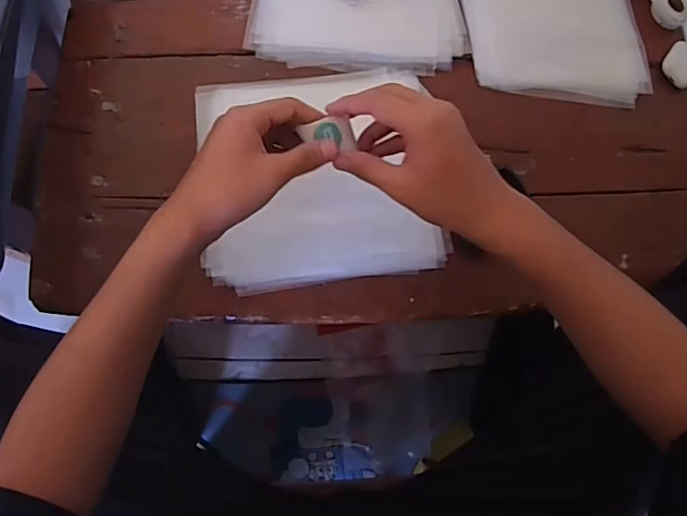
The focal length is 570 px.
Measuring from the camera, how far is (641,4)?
59.4 centimetres

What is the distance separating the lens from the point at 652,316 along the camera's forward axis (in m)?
0.34

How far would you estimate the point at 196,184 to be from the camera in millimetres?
344

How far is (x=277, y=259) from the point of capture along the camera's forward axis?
1.688ft

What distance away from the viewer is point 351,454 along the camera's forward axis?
0.78 meters

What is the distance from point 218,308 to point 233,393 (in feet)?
0.99

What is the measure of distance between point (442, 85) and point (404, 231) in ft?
0.54

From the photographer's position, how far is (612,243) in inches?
21.81

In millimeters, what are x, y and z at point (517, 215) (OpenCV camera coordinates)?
(115, -26, 362)

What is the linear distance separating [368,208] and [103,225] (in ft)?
0.85

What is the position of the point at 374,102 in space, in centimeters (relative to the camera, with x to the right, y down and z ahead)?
(2.2, -10.8, 38.5)

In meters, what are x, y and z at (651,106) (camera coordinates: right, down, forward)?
(0.364, -0.164, 0.577)

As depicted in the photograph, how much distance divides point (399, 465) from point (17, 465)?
58.1 centimetres

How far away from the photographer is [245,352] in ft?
2.61

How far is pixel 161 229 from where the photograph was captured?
339 mm

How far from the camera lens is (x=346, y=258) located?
521mm
